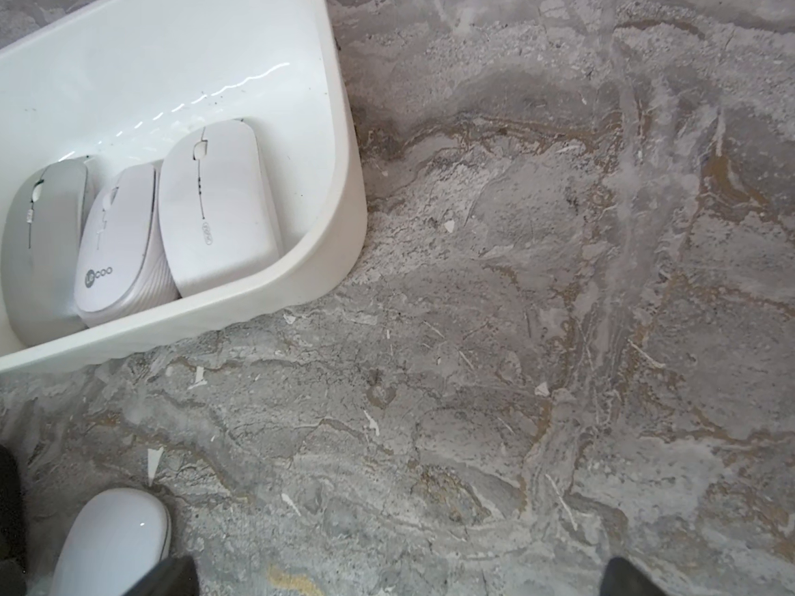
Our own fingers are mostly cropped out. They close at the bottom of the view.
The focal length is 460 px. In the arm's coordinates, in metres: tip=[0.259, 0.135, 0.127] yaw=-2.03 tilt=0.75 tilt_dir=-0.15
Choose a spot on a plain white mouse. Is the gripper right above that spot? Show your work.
Plain white mouse: at (220, 207)
Where the gripper would land: (472, 507)
Offset right in the picture ≈ -0.118 m
Offset up in the picture ≈ 0.132 m
Picture right, in the arm's axes = (cos(yaw), sin(yaw)) = (cos(-2.03), sin(-2.03)) = (-0.443, -0.896)
Picture up, in the arm's axes = (-sin(yaw), cos(yaw)) = (0.896, -0.443)
Move = offset right * picture right + offset up * picture up = -0.118 * (-0.443, -0.896) + 0.132 * (0.896, -0.443) = (0.171, 0.047) m
Target = tip + move = (0.259, 0.135) + (0.171, 0.047) = (0.430, 0.182) m
Length of the move = sqrt(0.171^2 + 0.047^2) = 0.177 m
Lined up (within 0.02 m)? 0.177 >= 0.02, so no
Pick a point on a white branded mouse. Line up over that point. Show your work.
White branded mouse: at (121, 249)
Where the gripper would land: (472, 507)
Offset right in the picture ≈ -0.175 m
Offset up in the picture ≈ 0.117 m
Picture right, in the arm's axes = (cos(yaw), sin(yaw)) = (cos(-2.03), sin(-2.03)) = (-0.443, -0.896)
Picture up, in the arm's axes = (-sin(yaw), cos(yaw)) = (0.896, -0.443)
Move = offset right * picture right + offset up * picture up = -0.175 * (-0.443, -0.896) + 0.117 * (0.896, -0.443) = (0.182, 0.105) m
Target = tip + move = (0.259, 0.135) + (0.182, 0.105) = (0.441, 0.240) m
Length of the move = sqrt(0.182^2 + 0.105^2) = 0.210 m
Lined up before the move (within 0.02 m)? 0.210 >= 0.02, so no
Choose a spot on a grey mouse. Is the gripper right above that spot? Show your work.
Grey mouse: at (46, 249)
Where the gripper would land: (472, 507)
Offset right in the picture ≈ -0.242 m
Offset up in the picture ≈ 0.127 m
Picture right, in the arm's axes = (cos(yaw), sin(yaw)) = (cos(-2.03), sin(-2.03)) = (-0.443, -0.896)
Picture up, in the arm's axes = (-sin(yaw), cos(yaw)) = (0.896, -0.443)
Move = offset right * picture right + offset up * picture up = -0.242 * (-0.443, -0.896) + 0.127 * (0.896, -0.443) = (0.221, 0.161) m
Target = tip + move = (0.259, 0.135) + (0.221, 0.161) = (0.480, 0.296) m
Length of the move = sqrt(0.221^2 + 0.161^2) = 0.273 m
Lined up (within 0.02 m)? 0.273 >= 0.02, so no
